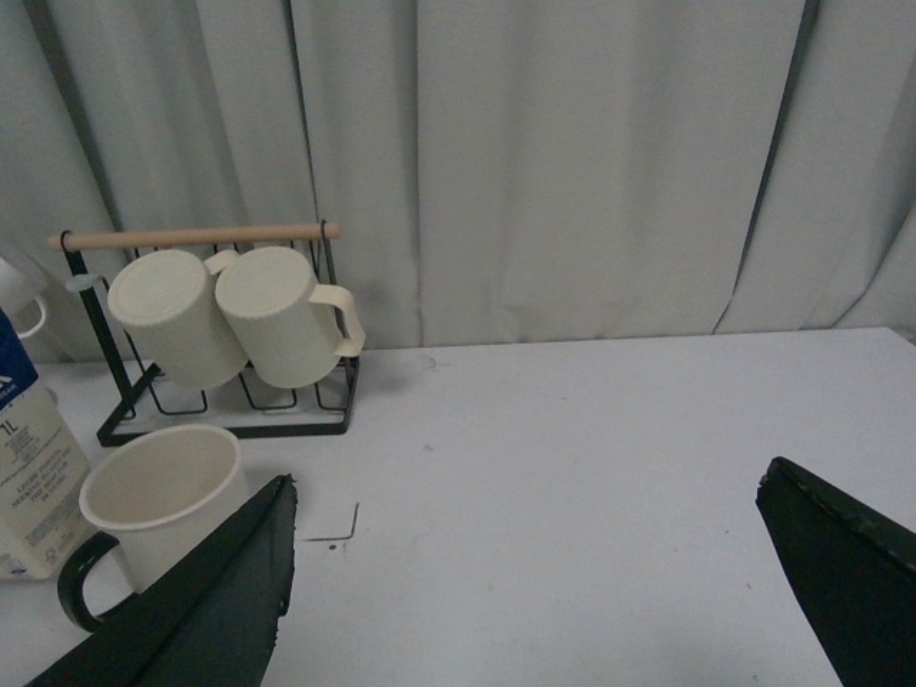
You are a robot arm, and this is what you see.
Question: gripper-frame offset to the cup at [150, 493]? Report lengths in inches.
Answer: In the gripper frame, the offset from the fingertips to the cup at [150, 493] is 8.8 inches to the left, 8.5 inches down and 8.5 inches forward.

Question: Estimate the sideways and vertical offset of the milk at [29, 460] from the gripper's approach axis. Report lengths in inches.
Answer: Go 10.2 inches to the left and 5.9 inches down.

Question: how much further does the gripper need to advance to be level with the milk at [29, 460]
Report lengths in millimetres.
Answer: 175 millimetres in the pointing direction.

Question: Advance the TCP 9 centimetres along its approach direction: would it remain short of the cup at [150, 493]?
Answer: yes

